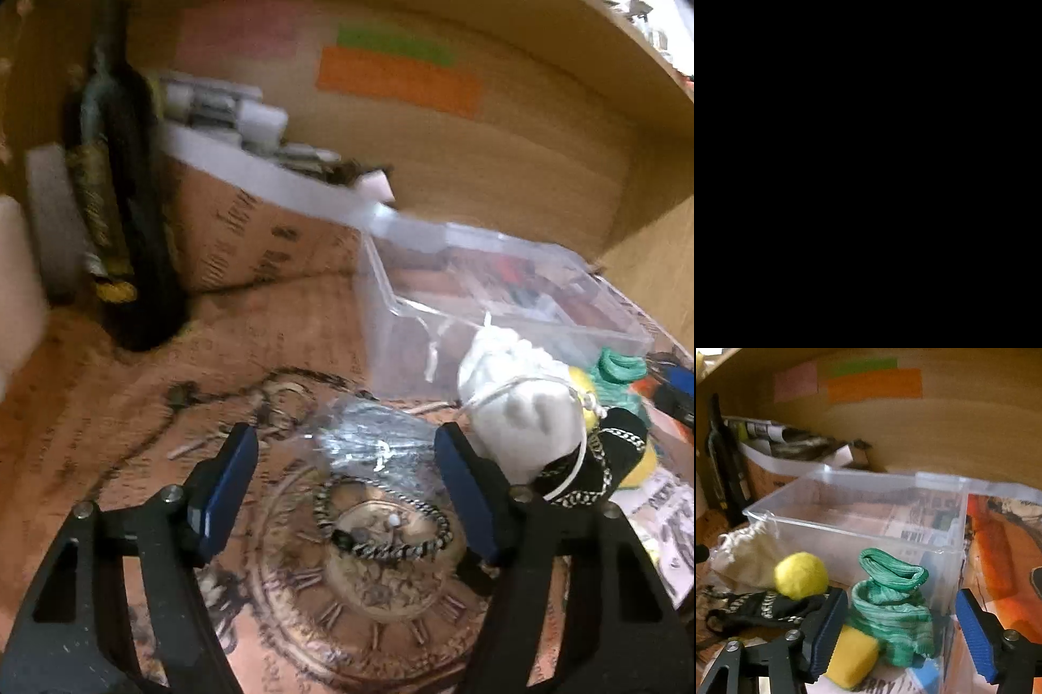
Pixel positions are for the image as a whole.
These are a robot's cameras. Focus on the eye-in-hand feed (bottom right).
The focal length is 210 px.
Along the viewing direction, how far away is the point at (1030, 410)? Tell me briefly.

Roughly 26.3 cm from the viewpoint.

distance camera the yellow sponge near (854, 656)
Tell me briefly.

Maybe 12.1 cm.

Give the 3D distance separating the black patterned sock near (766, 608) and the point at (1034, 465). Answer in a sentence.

They're about 45.1 cm apart.

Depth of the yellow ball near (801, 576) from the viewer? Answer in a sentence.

It's about 16.7 cm away.

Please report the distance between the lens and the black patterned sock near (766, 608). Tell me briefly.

12.9 cm, roughly.

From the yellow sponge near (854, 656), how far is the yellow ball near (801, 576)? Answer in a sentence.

I get 7.7 cm.

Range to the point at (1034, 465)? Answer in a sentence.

It's roughly 30.6 cm from the lens.

